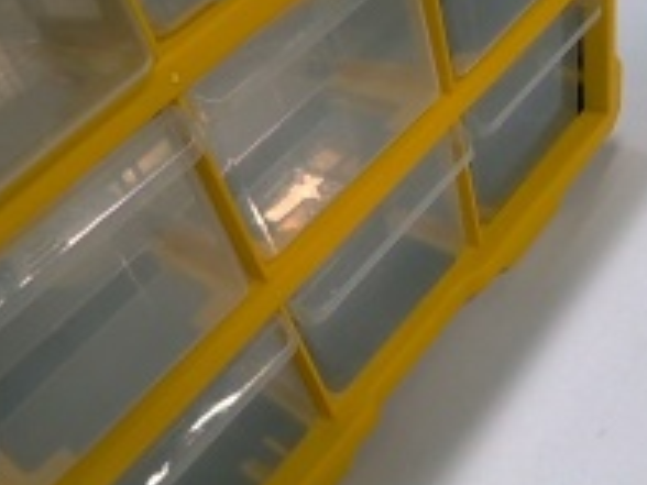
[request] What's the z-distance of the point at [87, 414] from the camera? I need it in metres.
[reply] 0.221 metres from the camera.
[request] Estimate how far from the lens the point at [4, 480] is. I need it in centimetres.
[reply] 20.4 centimetres or so.
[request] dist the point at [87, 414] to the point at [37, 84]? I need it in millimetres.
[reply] roughly 106 millimetres
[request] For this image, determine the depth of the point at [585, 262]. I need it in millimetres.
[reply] Around 386 millimetres.
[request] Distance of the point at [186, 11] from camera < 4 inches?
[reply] no
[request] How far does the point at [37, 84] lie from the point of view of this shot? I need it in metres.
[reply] The camera is 0.173 metres from the point at [37, 84].
